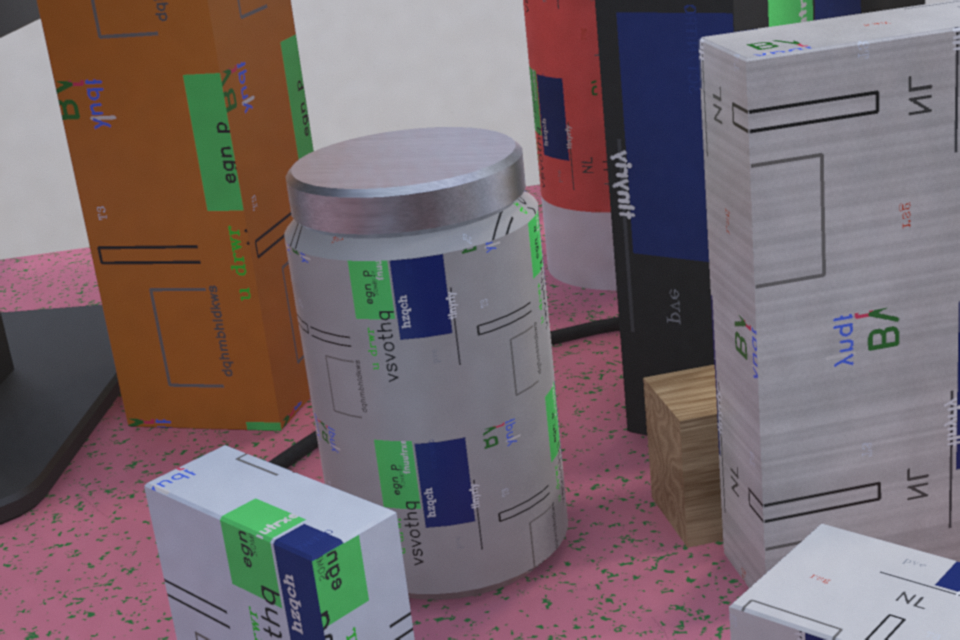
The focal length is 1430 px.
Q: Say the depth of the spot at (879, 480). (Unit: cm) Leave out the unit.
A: 42.0
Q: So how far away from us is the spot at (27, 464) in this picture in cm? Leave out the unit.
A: 56.0
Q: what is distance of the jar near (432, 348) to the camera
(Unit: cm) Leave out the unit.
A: 41.8
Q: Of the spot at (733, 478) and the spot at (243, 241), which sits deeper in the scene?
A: spot at (243, 241)
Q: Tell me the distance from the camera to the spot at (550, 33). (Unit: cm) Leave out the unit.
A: 66.8
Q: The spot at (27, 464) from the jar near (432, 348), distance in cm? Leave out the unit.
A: 22.2
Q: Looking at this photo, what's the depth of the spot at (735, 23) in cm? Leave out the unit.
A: 46.7
